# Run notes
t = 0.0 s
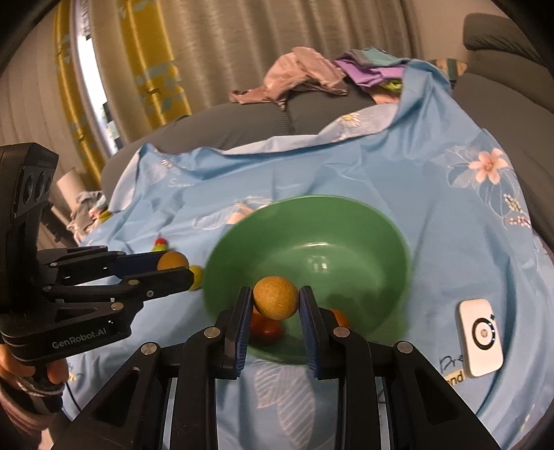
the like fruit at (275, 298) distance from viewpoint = 10.7 cm
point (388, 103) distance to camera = 44.9 cm
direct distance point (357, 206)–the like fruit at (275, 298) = 17.9 cm
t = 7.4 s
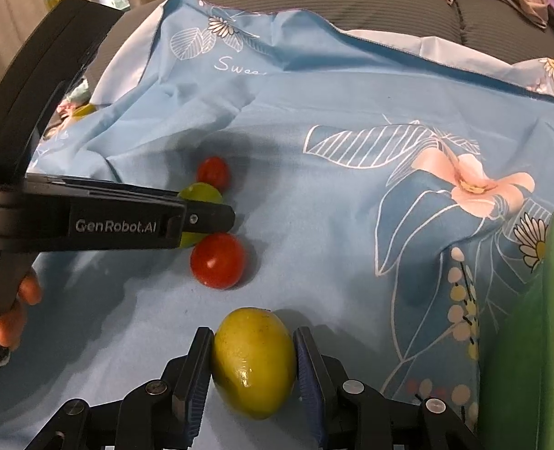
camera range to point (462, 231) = 11.6 cm
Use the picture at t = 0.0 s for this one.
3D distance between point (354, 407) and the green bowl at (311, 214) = 25.1 cm
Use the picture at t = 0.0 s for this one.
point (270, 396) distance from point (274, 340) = 6.1 cm
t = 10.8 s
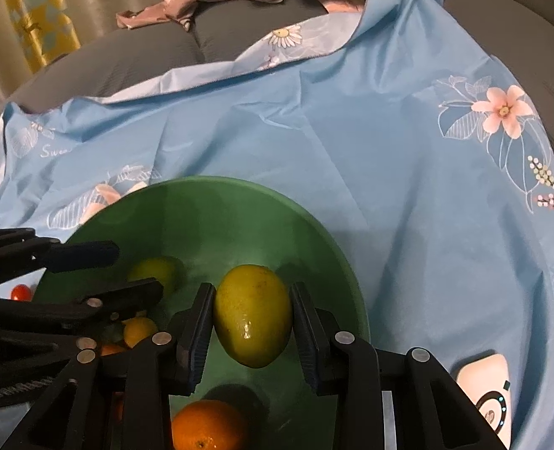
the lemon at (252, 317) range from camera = 9.5 cm
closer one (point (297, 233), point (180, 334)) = point (180, 334)
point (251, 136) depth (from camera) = 32.0 cm
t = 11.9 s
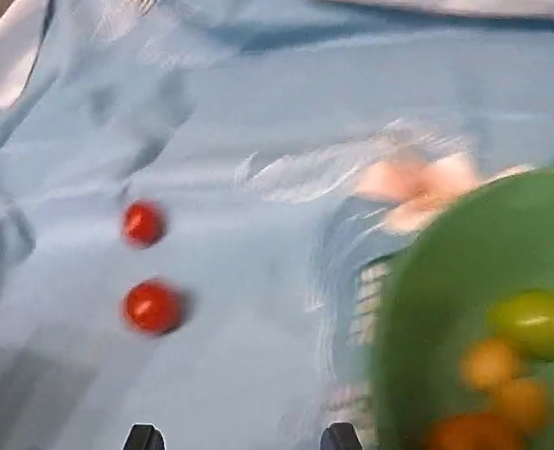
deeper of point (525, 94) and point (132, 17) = point (132, 17)
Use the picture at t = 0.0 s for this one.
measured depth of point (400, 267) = 17.4 cm
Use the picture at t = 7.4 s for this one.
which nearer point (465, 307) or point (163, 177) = point (465, 307)
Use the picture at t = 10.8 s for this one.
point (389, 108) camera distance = 36.3 cm
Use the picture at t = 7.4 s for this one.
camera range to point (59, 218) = 6.6 cm
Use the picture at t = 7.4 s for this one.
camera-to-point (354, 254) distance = 16.0 cm
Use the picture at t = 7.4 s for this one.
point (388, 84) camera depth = 32.2 cm
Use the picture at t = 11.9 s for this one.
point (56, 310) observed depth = 32.0 cm
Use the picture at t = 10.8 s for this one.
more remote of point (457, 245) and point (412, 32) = point (412, 32)
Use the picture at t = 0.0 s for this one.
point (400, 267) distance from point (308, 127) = 51.9 cm
